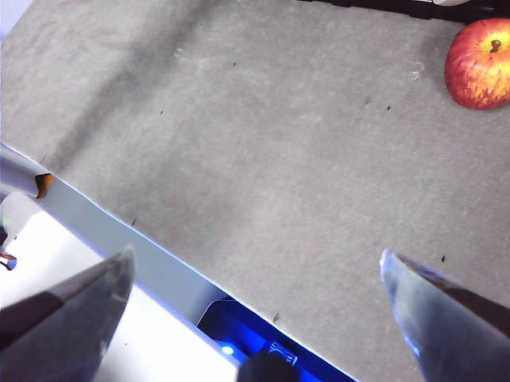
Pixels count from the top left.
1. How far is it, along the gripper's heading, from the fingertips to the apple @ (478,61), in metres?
Approx. 0.209 m.
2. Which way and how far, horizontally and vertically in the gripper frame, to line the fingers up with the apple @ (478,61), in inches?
Right 7.3 in and up 2.5 in.
